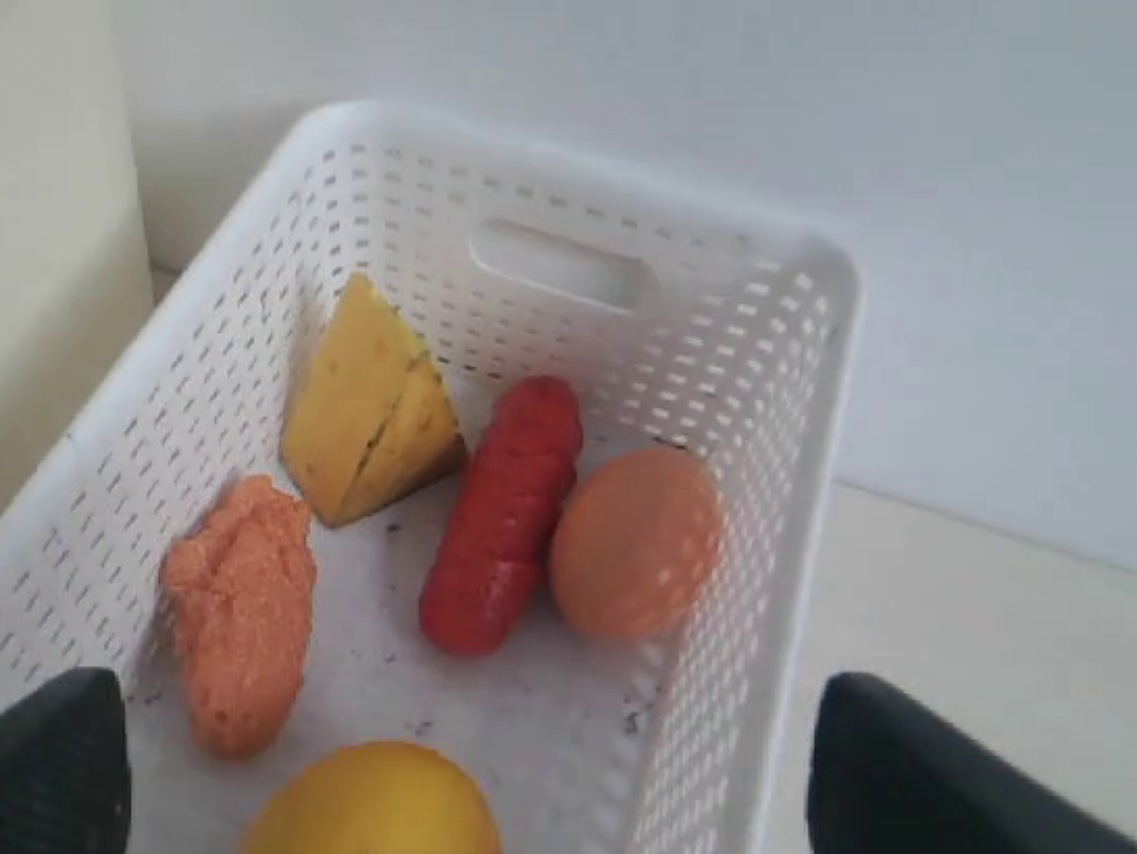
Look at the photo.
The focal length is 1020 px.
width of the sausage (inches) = 1.0
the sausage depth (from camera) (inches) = 10.6
